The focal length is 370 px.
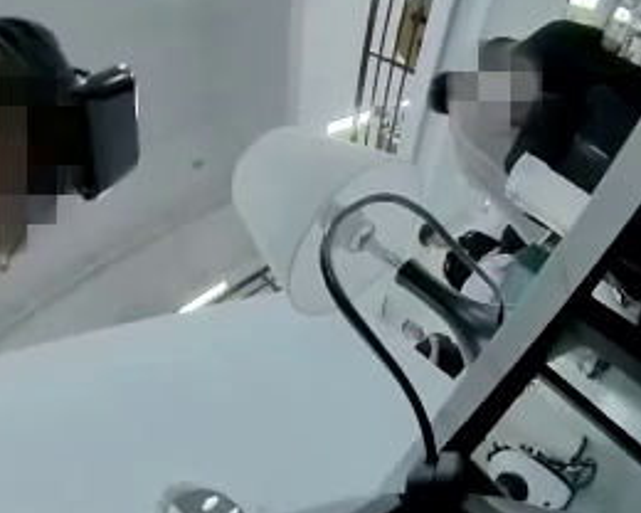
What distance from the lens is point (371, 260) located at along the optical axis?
510 millimetres

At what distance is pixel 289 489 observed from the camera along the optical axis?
1.85 metres

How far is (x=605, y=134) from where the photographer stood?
3.055 ft

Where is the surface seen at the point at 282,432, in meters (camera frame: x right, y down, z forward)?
(-0.264, 1.015, 2.099)

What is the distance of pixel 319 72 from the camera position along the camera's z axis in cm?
495.5

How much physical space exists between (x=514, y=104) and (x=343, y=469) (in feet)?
6.49

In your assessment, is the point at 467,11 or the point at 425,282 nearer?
the point at 425,282

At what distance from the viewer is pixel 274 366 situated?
243.7 cm

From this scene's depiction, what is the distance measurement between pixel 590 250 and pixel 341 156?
299mm

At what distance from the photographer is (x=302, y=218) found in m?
0.36

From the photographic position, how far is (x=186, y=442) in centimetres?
203.9

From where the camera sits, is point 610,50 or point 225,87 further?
point 225,87

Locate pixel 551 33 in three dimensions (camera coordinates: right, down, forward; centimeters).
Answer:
(81.5, -91.4, 118.4)

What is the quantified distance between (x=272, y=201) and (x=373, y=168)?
109 mm

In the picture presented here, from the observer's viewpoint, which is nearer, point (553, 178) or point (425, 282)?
point (425, 282)

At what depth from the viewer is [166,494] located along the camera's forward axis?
181.8cm

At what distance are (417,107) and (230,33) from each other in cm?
247.8
